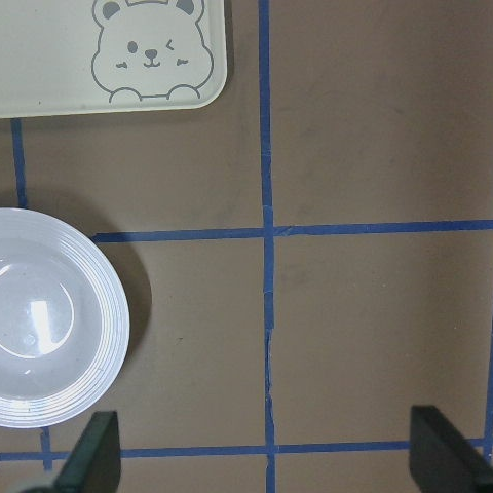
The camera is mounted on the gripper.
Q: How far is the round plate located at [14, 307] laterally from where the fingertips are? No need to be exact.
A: 23 cm left
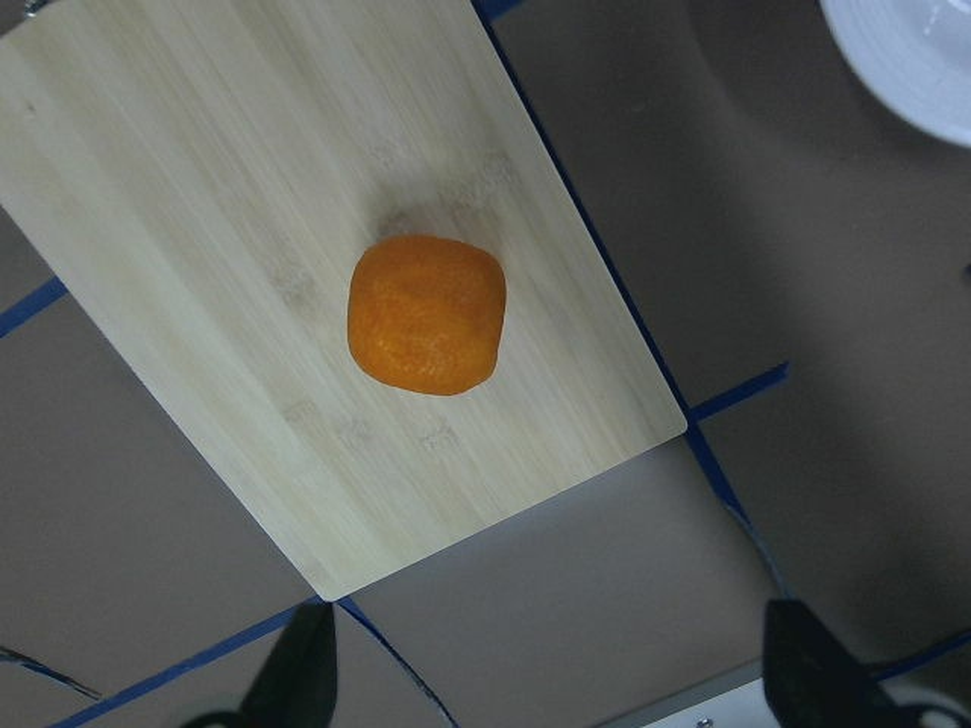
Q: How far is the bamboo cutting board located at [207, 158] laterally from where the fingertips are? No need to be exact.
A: 13 cm left
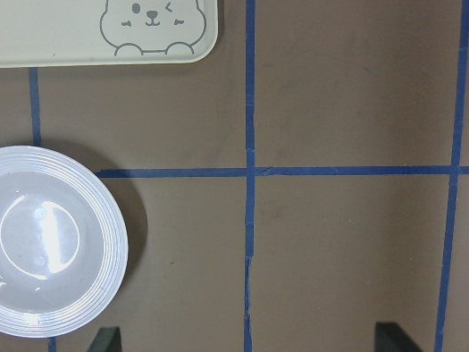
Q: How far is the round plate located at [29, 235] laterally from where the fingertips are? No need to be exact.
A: 23 cm left
